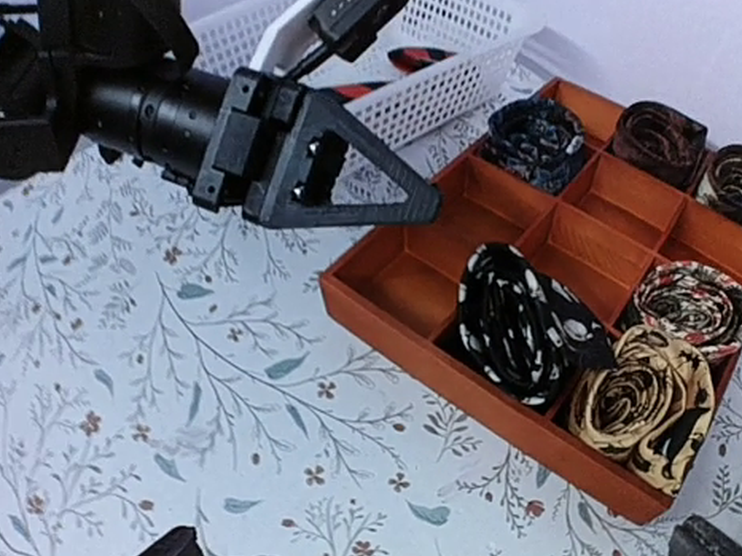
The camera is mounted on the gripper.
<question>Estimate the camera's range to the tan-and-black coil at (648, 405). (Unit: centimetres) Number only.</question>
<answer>30.0</answer>
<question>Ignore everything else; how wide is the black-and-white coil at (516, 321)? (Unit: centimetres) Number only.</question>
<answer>8.8</answer>
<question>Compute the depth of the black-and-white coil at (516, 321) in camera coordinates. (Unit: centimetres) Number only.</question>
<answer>32.8</answer>
